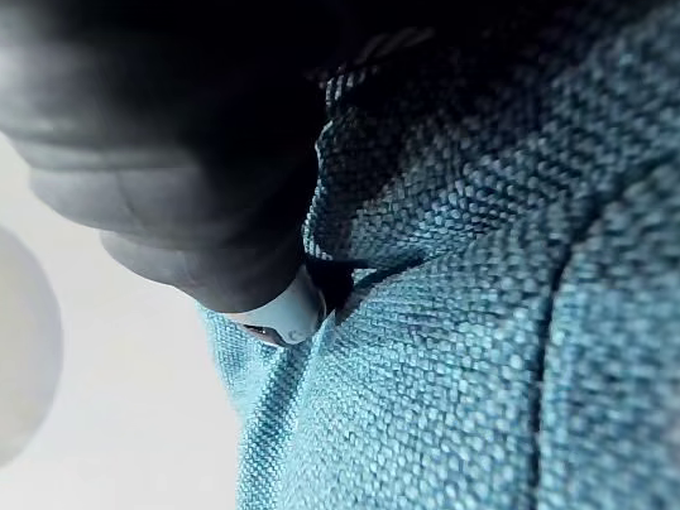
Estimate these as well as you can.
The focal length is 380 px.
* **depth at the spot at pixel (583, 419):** 38 mm.
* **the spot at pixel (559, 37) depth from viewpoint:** 46 mm.
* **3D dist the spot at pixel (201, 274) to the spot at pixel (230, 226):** 20 mm.
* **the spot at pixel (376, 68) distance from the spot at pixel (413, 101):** 9 mm.
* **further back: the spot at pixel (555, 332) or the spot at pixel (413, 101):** The spot at pixel (413, 101).
